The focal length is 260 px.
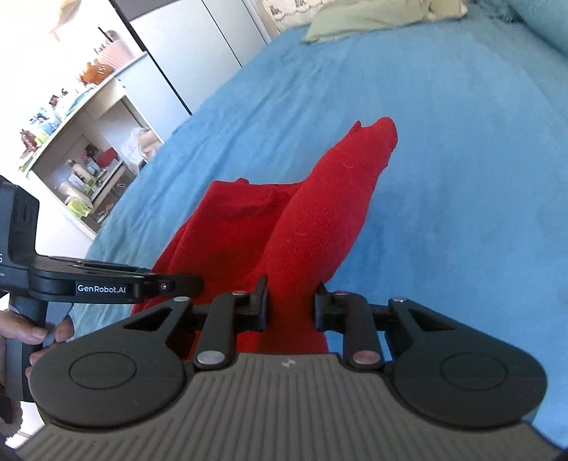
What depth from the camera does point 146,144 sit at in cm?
86.9

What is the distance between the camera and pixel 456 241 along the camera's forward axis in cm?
20.4

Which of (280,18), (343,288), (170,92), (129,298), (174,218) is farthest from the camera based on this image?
(280,18)

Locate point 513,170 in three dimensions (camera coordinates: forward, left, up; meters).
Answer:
(0.215, -0.255, 0.060)

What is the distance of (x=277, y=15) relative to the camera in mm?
1074

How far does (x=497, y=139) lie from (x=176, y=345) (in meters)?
0.384

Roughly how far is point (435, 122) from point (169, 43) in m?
0.988

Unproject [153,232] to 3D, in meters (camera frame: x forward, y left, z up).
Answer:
(0.424, 0.239, -0.016)

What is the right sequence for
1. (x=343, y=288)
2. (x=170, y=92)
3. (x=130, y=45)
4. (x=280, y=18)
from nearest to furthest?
(x=343, y=288), (x=130, y=45), (x=170, y=92), (x=280, y=18)

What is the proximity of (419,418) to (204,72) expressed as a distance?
121.5cm

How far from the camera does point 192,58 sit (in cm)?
89.0

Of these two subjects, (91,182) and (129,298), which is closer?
(129,298)

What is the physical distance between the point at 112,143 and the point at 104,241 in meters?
0.704

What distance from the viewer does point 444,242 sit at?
0.688 ft

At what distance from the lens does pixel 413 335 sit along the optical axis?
0.063m

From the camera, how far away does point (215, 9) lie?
0.930 metres

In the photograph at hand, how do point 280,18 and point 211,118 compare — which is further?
point 280,18

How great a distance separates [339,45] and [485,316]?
0.875 metres

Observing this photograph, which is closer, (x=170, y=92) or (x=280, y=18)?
(x=170, y=92)

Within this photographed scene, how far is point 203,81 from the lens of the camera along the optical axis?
3.160 feet

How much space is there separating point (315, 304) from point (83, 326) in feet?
1.560

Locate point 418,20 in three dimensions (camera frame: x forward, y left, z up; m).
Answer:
(0.613, -0.437, 0.684)

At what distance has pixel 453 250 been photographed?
20.1 cm
